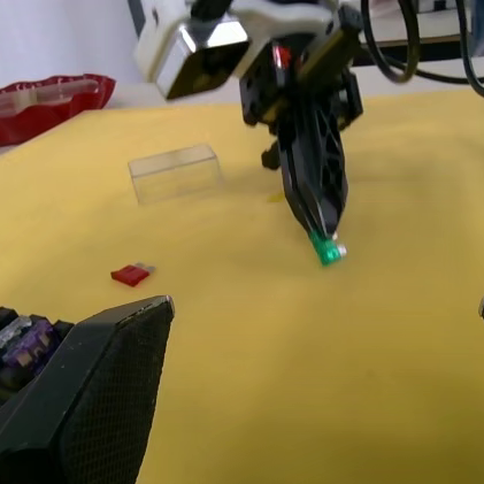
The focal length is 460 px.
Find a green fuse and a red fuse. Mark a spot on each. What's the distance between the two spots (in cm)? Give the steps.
Green fuse: pixel (329, 252), depth ≈ 23.7 cm
Red fuse: pixel (130, 275), depth ≈ 25.2 cm
Offset across the image ≈ 10.9 cm
Depth offset = 25.2 - 23.7 = 1.5 cm
Distance = √(offset across the image² + depth offset²) = √(10.9² + 1.5²) = 11.0 cm
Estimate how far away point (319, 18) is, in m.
0.236
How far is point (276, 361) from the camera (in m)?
0.182
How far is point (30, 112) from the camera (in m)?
0.577
